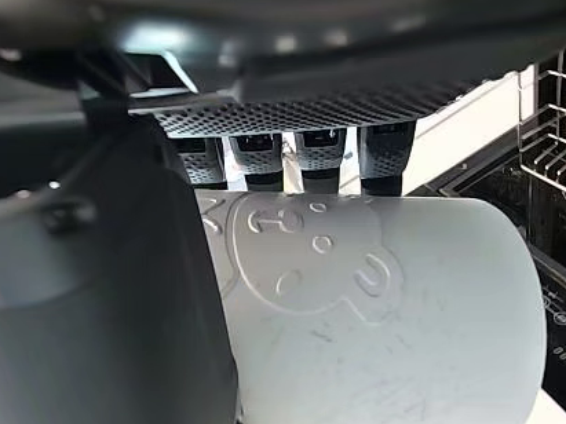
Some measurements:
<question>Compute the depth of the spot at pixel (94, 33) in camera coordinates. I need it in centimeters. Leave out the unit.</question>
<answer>4.8</answer>
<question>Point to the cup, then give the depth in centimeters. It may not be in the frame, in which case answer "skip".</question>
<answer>(404, 317), 8.3 cm</answer>
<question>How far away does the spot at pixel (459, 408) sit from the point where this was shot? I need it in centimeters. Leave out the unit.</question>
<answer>8.1</answer>
